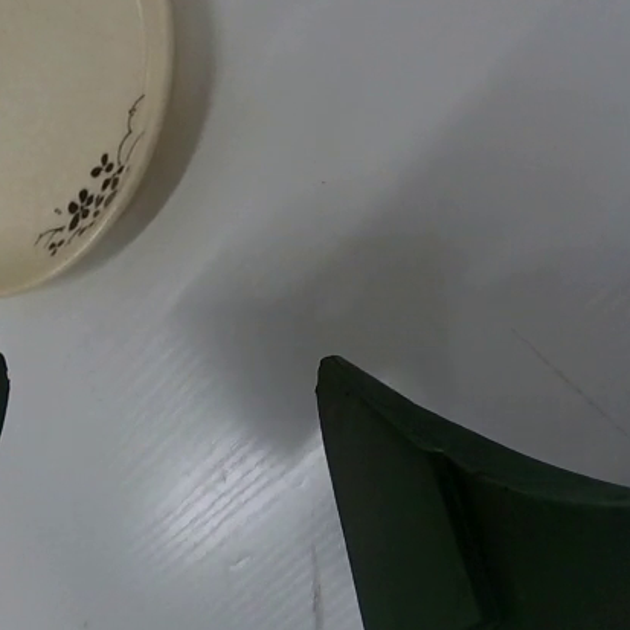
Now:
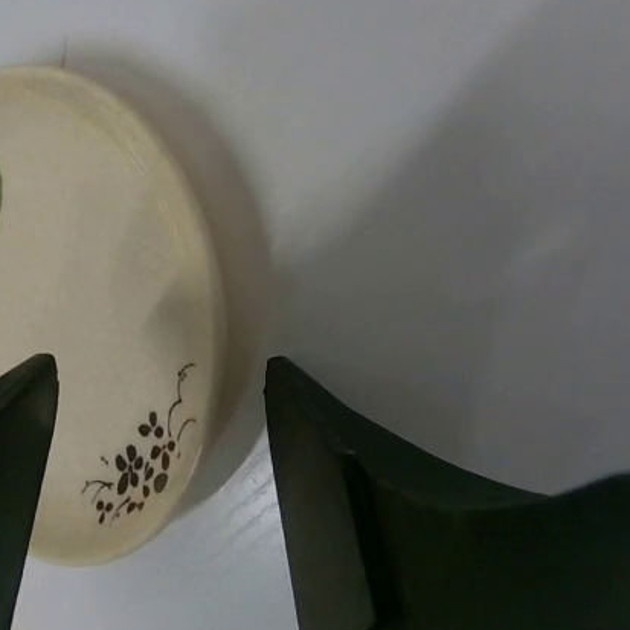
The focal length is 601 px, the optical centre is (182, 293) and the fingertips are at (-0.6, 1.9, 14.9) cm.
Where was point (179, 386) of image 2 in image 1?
[130, 121]
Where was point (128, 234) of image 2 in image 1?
[94, 7]
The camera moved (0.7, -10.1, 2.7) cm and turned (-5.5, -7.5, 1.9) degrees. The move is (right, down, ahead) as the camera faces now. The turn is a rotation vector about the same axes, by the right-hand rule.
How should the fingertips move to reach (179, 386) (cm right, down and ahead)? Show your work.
Same point in image 1: (130, 121)
Lens distortion: small
Corrected for the turn = (130, 121) rotated by (5.5, 7.5, -1.9) degrees = (202, 58)
Parallax in y = 58 - 386 = -328 px
Pixels from centre = 58 - 293 = -235 px
Depth = (focal length × move down - pixels from centre × move ahead) / parallax = (601 × (-10.1) - (-235) × 2.7) / (-328) = (-6070.1 - (-634.5)) / (-328) = -5435.6 / (-328) = 16.6 cm
Right of the camera = (x - centre x) × depth / focal length = (179 - 182) × 16.6 / 601 = -0.1 cm
Down from the camera = (y - centre y) × depth / focal length = (386 - 293) × 16.6 / 601 = 2.6 cm
From the fingertips = (right, down, depth) - fingertips = (-0.1, 2.6, 16.6) - (-0.6, 1.9, 14.9) = (0.5, 0.7, 1.7) cm
Would the fingertips close on that exact spot? maybe
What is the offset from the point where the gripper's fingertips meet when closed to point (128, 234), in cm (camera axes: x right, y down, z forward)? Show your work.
Same point in image 1: (94, 7)
Lens distortion: small
Corrected for the turn = (94, 7) rotated by (5.5, 7.5, -1.9) degrees = (160, -61)
Parallax in y = -61 - 234 = -295 px
Pixels from centre = -61 - 293 = -354 px
Depth = (focal length × move down - pixels from centre × move ahead) / parallax = (601 × (-10.1) - (-354) × 2.7) / (-295) = (-6070.1 - (-955.8)) / (-295) = -5114.3 / (-295) = 17.3 cm
Right of the camera = (x - centre x) × depth / focal length = (128 - 182) × 17.3 / 601 = -1.6 cm
Down from the camera = (y - centre y) × depth / focal length = (234 - 293) × 17.3 / 601 = -1.7 cm
From the fingertips = (right, down, depth) - fingertips = (-1.6, -1.7, 17.3) - (-0.6, 1.9, 14.9) = (-1.0, -3.6, 2.4) cm
Would the fingertips close on that exact spot? no
